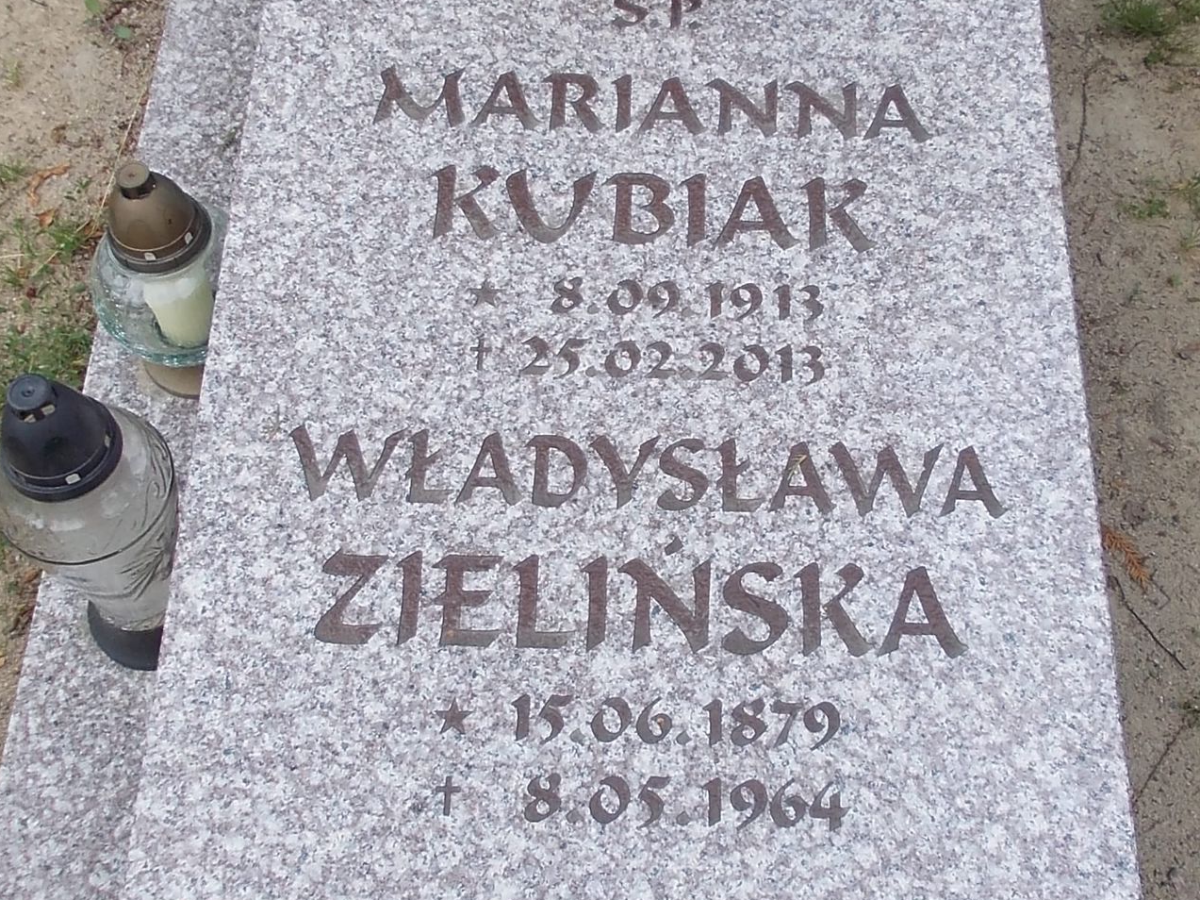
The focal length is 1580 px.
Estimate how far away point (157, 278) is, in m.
1.266
